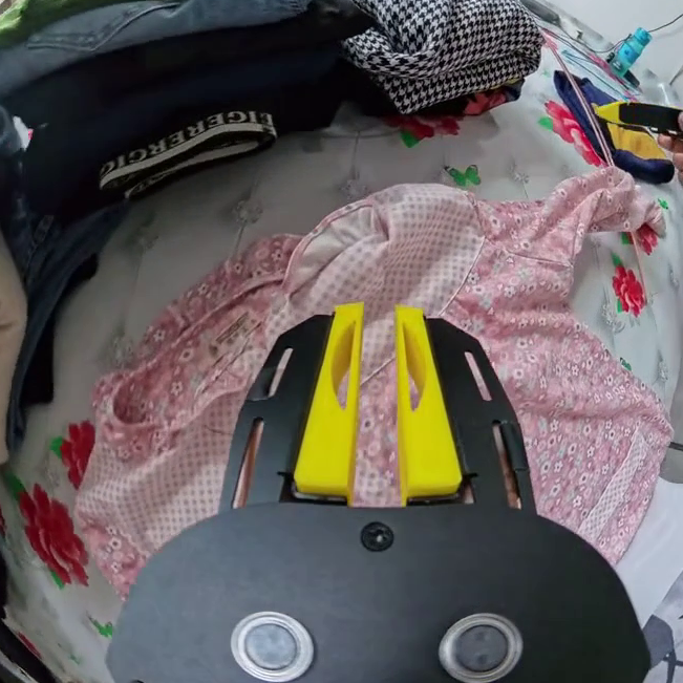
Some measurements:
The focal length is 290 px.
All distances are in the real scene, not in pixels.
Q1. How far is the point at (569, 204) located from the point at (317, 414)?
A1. Approximately 337 mm.

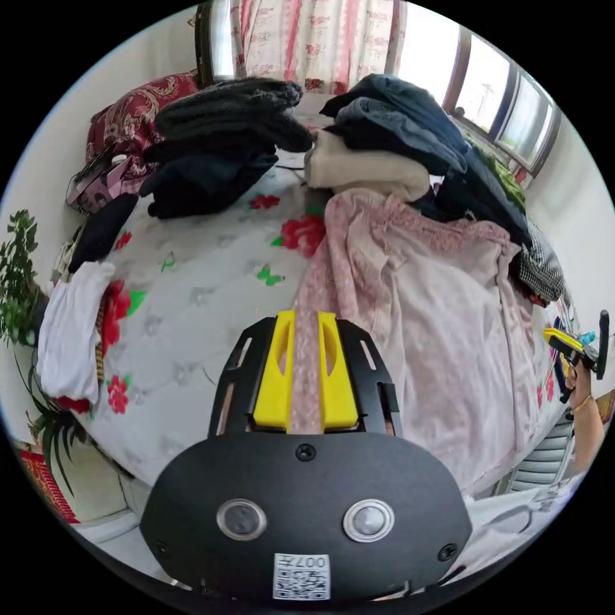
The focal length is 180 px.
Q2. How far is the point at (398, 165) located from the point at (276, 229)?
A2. Approximately 279 mm.

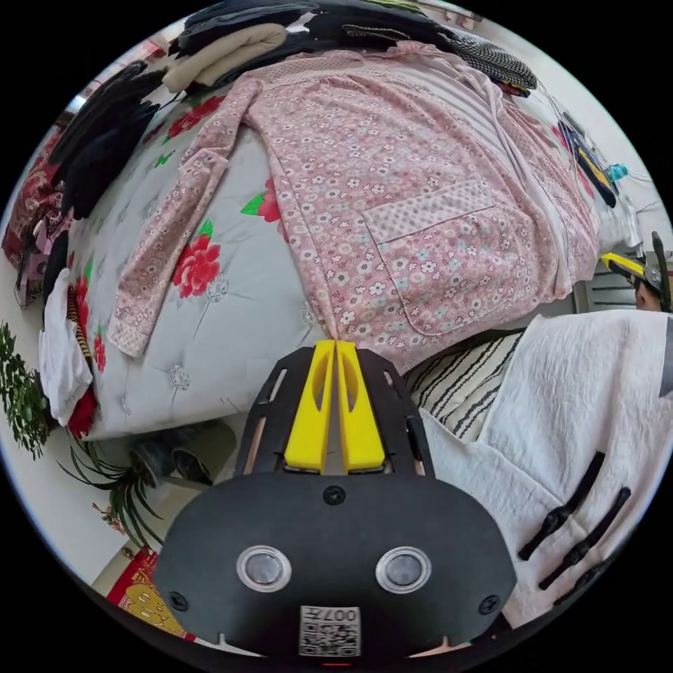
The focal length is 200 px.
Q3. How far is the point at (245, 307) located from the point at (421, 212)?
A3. Approximately 184 mm.

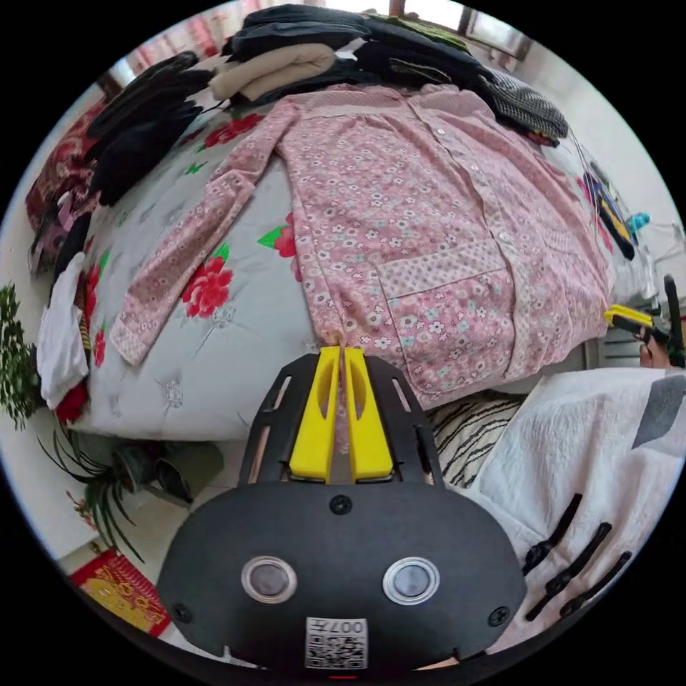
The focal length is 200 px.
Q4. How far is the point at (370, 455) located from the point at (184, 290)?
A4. Approximately 247 mm.

